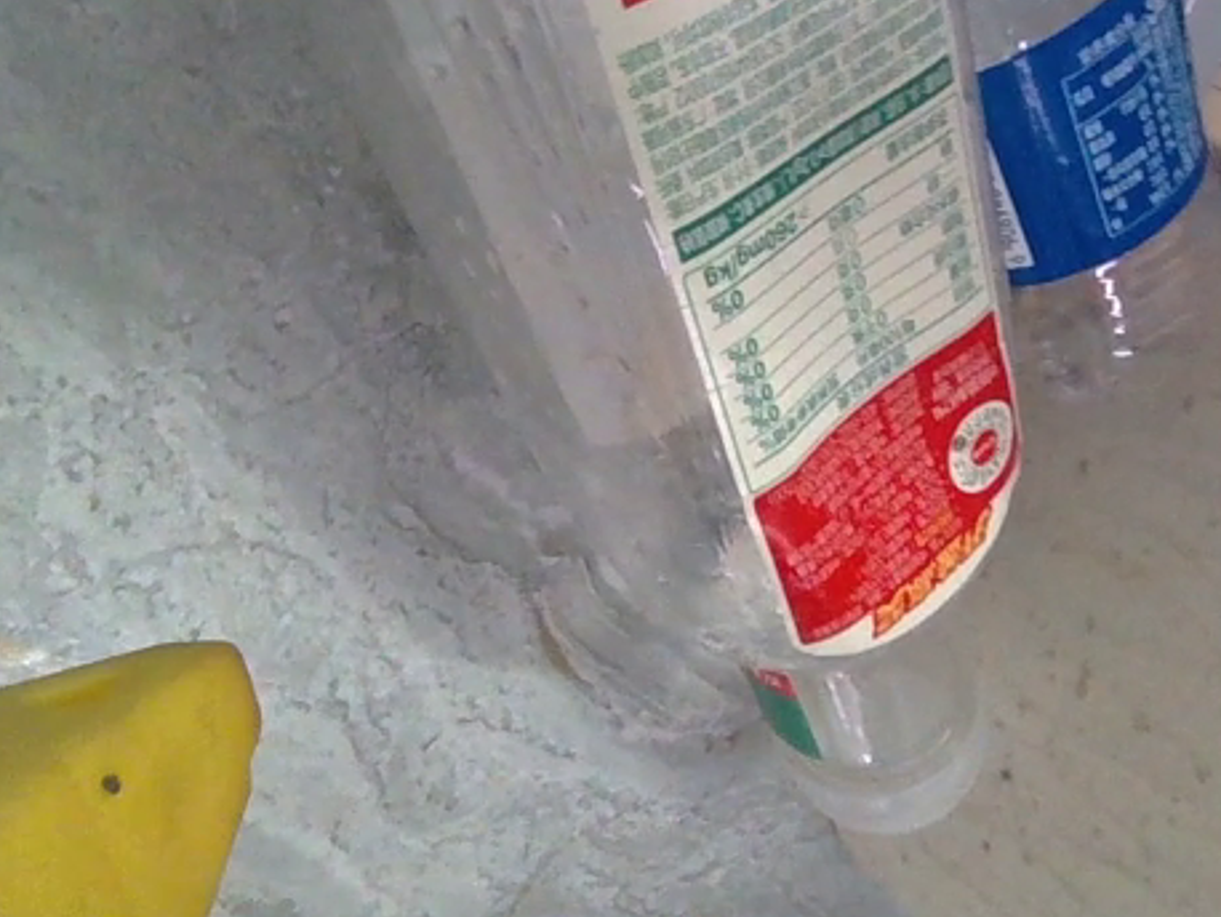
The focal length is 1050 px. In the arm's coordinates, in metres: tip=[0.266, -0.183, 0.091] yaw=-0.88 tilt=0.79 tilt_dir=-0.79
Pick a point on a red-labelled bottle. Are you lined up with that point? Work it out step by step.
Red-labelled bottle: pixel (769, 278)
Spot straight below the gripper: (369, 408)
Gap right in the image ≈ 0.018 m
Gap up in the image ≈ 0.031 m
Image right, in the arm's axes = (cos(yaw), sin(yaw)) = (cos(-0.88), sin(-0.88)) = (0.637, -0.771)
Image up, in the arm's axes = (-sin(yaw), cos(yaw)) = (0.771, 0.637)
Move = gap right × image right + gap up × image up = 0.018 × (0.637, -0.771) + 0.031 × (0.771, 0.637) = (0.035, 0.006) m
Goal = tip + move = (0.266, -0.183) + (0.035, 0.006) = (0.301, -0.177) m
Distance to move = √(0.035² + 0.006²) = 0.036 m
Lined up (within 0.02 m)? 0.036 ≥ 0.02, so no
